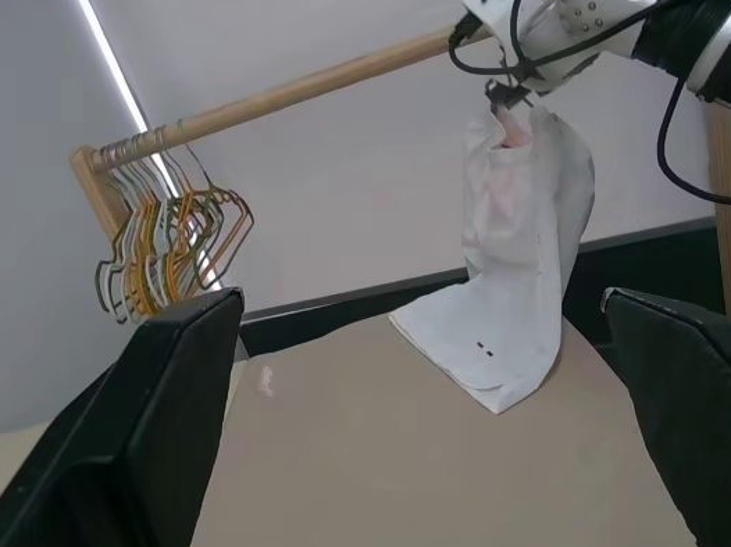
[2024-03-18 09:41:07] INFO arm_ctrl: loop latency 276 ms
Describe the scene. A robot arm at the top right holds up a piece of white cloth, which drapes down onto a beige surface. At the left, a bunch of mostly orange, green and white hangers hangs from a wooden rail. Two dark gripper fingers reach in from the left and right edges, with a pale wall behind.
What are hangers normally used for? They are used for hanging up clothes.
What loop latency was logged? 276 ms
What is the depth value of the point at pixel column 524, row 221? Maybe 22.3 inches.
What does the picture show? A robot arm holds a white cloth over a beige surface, near a wooden rail with colourful hangers.
Out of the spot at pixel column 649, row 350 and the spot at pixel column 555, row 193, which is closer in? The spot at pixel column 649, row 350 is closest.
